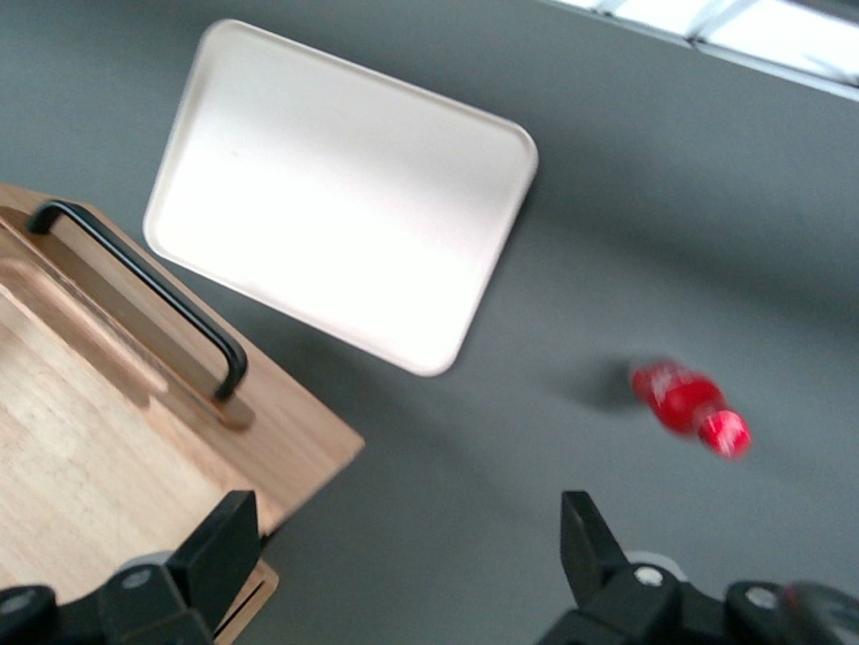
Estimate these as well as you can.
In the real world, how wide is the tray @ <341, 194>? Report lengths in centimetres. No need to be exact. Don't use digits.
Twenty-seven centimetres.
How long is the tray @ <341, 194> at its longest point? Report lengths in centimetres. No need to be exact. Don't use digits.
Thirty-nine centimetres.
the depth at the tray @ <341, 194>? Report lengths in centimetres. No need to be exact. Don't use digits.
Fifty-five centimetres.
